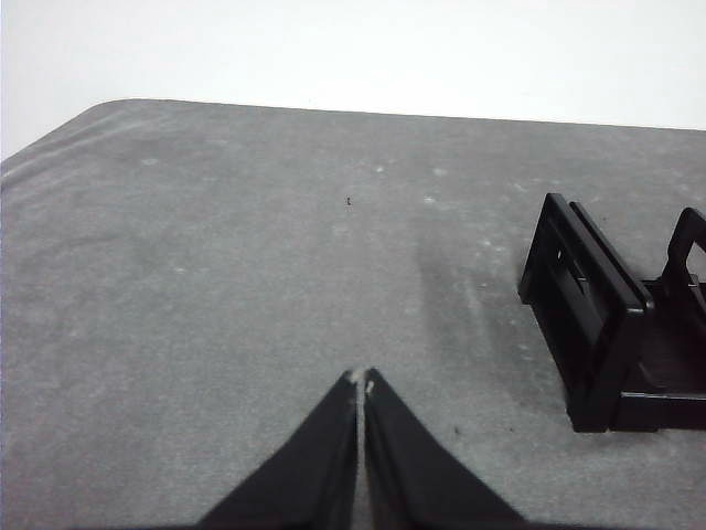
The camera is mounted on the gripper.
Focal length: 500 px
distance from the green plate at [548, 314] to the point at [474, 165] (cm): not visible
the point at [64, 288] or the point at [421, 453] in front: point at [421, 453]
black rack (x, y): [600, 321]
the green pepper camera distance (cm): no green pepper in view
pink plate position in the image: not in view
